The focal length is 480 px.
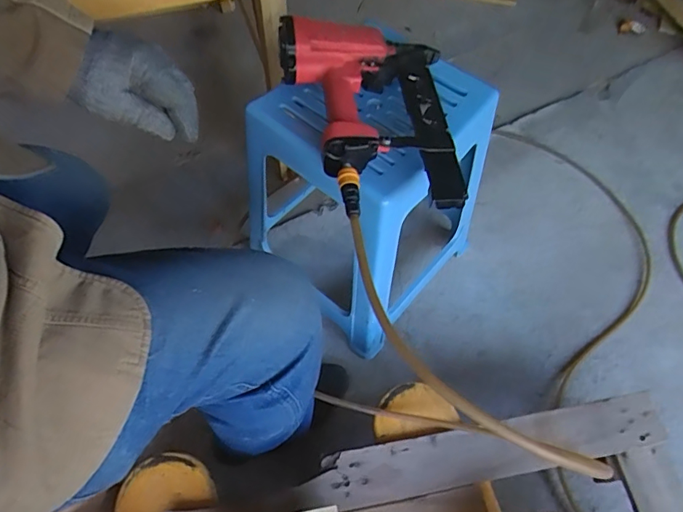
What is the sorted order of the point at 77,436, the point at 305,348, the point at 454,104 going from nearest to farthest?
1. the point at 77,436
2. the point at 305,348
3. the point at 454,104

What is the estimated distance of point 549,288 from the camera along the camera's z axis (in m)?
1.106

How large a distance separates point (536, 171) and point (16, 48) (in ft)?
3.850

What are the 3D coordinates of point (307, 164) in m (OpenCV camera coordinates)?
(-0.049, -0.133, 0.694)

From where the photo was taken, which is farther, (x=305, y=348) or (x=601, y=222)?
(x=601, y=222)

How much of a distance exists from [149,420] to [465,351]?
2.464 feet

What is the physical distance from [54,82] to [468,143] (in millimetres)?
603

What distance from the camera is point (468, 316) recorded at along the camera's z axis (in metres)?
1.073

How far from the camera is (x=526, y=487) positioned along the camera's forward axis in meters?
0.894

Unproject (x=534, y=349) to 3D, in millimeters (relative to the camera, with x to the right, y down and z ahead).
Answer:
(415, 201, 1010)

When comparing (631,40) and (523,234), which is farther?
(631,40)

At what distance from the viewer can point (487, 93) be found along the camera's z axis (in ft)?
2.515

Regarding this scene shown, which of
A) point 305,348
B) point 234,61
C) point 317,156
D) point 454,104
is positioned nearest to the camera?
point 305,348

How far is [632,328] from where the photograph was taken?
3.450 feet

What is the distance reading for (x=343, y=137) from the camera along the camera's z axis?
60.0 centimetres

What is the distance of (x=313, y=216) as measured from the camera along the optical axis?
1.198m

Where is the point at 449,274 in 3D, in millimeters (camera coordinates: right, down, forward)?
(259, 45, 1131)

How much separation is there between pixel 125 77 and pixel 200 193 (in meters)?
0.842

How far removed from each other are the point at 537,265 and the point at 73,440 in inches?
40.73

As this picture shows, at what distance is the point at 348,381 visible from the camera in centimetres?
97.7

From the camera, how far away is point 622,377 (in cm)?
99.2

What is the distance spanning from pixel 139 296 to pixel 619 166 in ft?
4.503

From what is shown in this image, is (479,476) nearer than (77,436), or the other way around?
(77,436)
